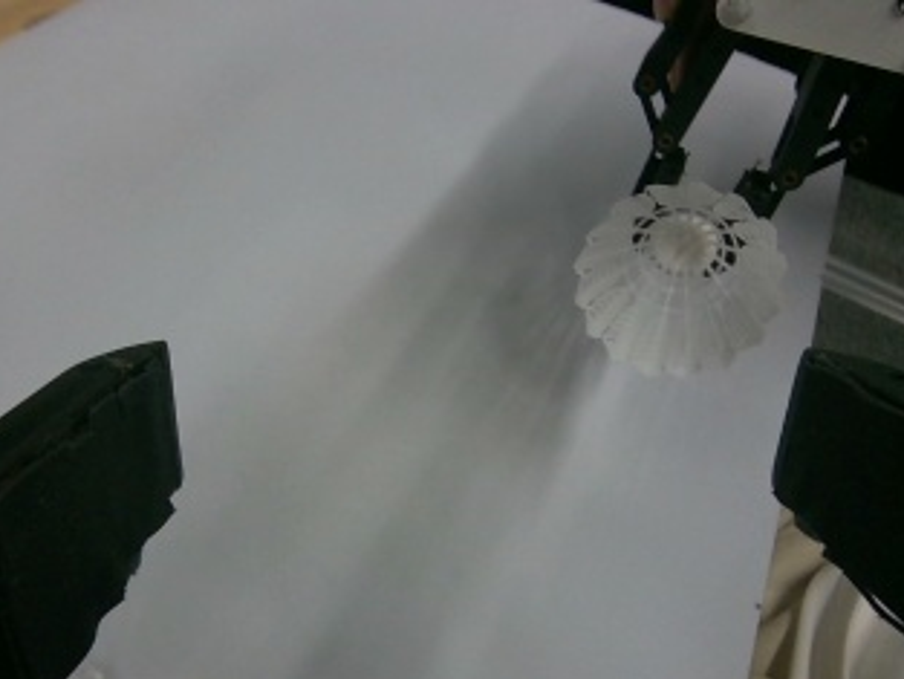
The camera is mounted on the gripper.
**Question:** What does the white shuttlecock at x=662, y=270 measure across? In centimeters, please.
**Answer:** 6.6 cm

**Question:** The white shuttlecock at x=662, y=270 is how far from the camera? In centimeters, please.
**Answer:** 22.5 cm

